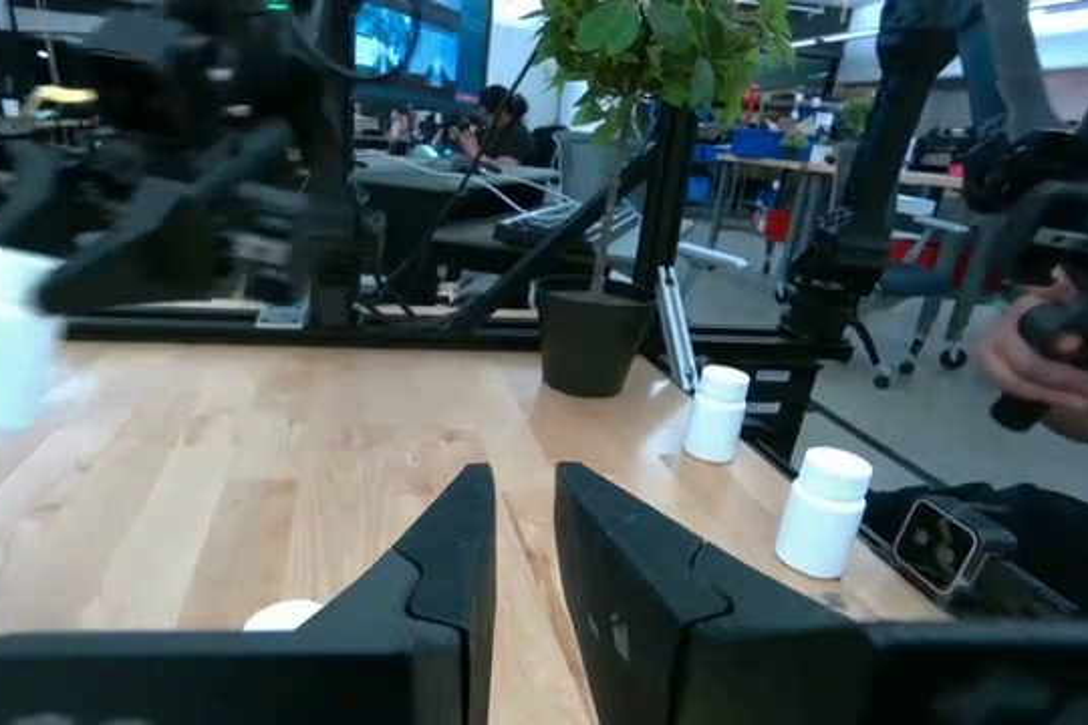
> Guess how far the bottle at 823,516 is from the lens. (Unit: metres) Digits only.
0.383
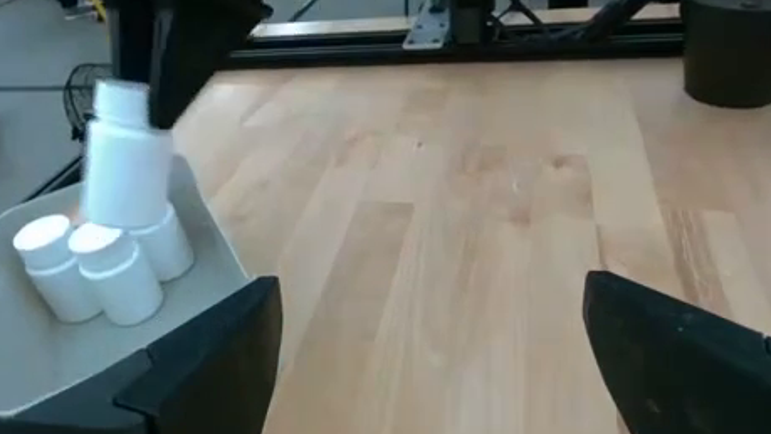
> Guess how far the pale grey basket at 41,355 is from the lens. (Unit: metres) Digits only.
0.354
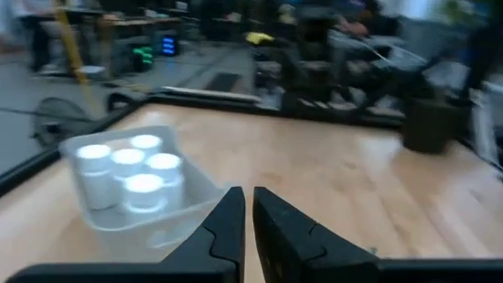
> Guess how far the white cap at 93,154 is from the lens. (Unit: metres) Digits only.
0.339
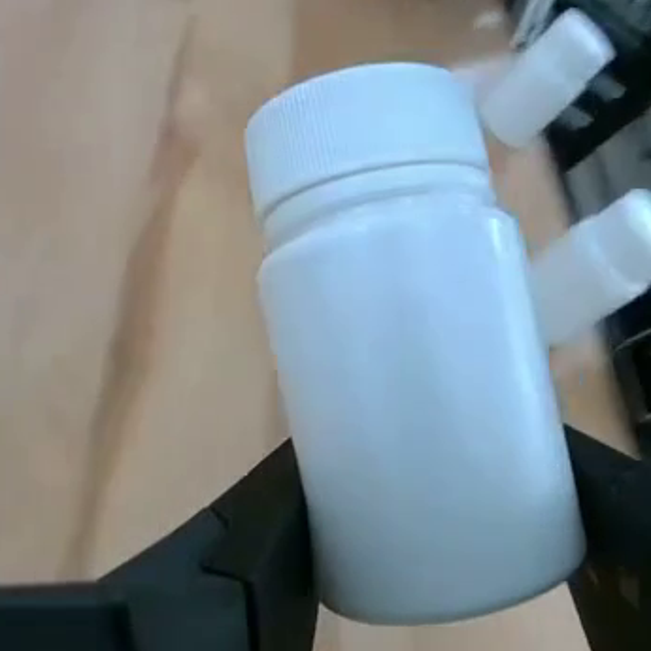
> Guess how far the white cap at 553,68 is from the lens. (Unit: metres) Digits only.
0.331
